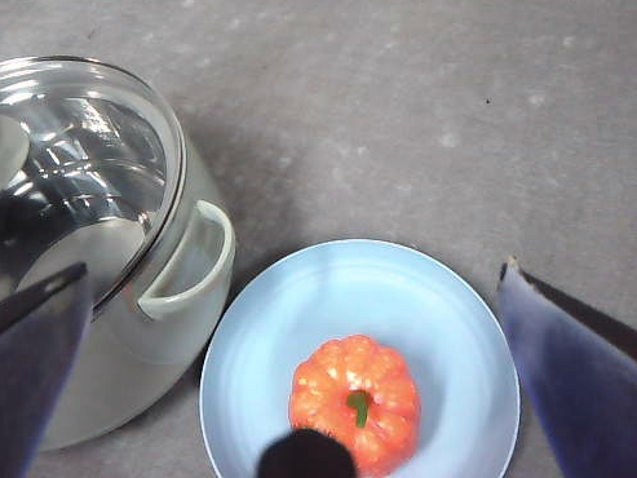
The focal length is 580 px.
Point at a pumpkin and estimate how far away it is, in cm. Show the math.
Position in the image: (354, 386)
Edges: (305, 359), (416, 440)
Span in the image = √((416 − 305)² + (440 − 359)²) = 137 px
Actual span ≈ 7.5 cm
Depth = focal length × actual span / span in the image = 580 × 7.5 / 137 = 31.8 cm
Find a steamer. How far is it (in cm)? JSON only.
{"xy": [153, 337], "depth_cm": 33.8}
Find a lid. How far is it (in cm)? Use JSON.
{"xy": [79, 162], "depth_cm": 45.9}
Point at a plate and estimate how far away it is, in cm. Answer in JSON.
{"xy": [428, 324], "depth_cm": 40.1}
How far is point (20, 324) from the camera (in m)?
0.098
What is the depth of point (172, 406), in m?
0.401
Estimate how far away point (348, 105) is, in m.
0.546
